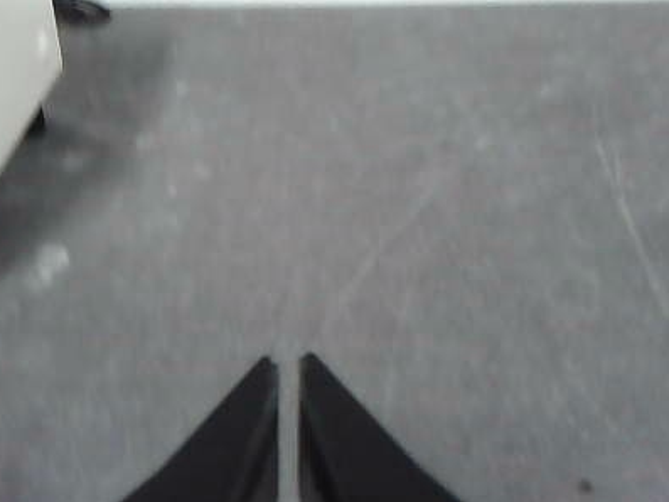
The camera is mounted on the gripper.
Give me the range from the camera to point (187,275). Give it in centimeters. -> 35.2 cm from the camera.
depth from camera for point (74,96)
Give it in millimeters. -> Looks like 508 mm.
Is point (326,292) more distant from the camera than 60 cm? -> No.
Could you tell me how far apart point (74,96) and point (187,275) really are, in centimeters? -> My estimate is 22.5 cm.
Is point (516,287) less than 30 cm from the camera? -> No.
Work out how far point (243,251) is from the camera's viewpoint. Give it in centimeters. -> 36.9 cm.
